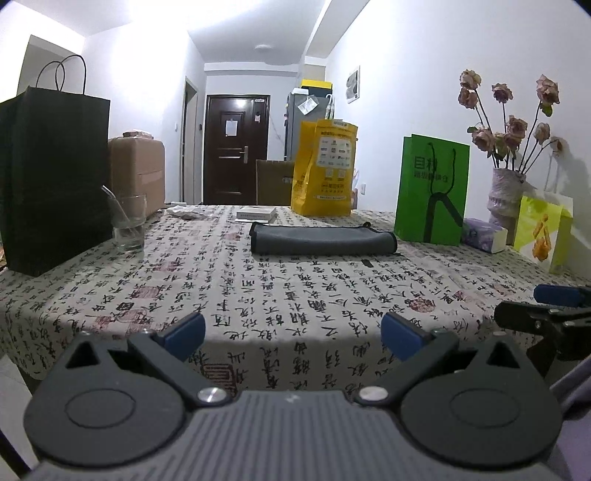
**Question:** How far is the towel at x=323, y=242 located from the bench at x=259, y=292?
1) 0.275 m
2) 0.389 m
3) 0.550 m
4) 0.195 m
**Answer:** 4

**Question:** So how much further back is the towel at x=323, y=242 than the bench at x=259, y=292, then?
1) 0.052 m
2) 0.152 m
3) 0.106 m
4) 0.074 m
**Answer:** 2

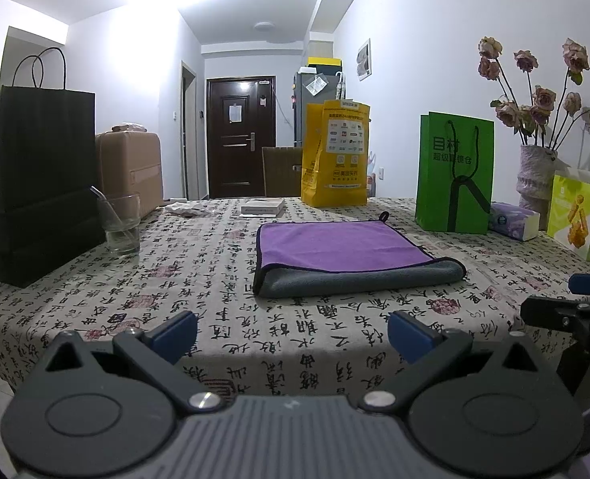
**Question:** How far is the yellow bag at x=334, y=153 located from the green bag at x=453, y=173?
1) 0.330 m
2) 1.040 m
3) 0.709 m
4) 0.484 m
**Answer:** 1

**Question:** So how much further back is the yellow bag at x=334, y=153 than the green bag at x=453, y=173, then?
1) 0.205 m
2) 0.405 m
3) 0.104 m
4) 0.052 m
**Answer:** 1

